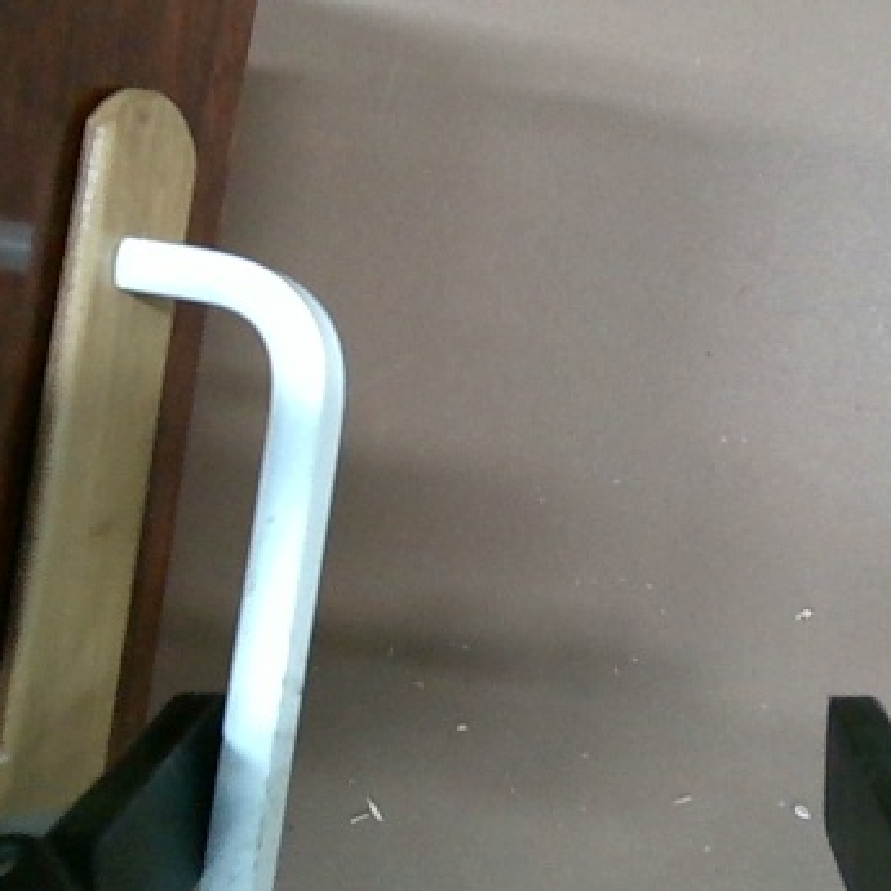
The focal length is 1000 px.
Vertical direction from the gripper axis to the white handle at column 295, row 331 in wrist view = up
left or right from the fingertips to the white handle at column 295, row 331 = left
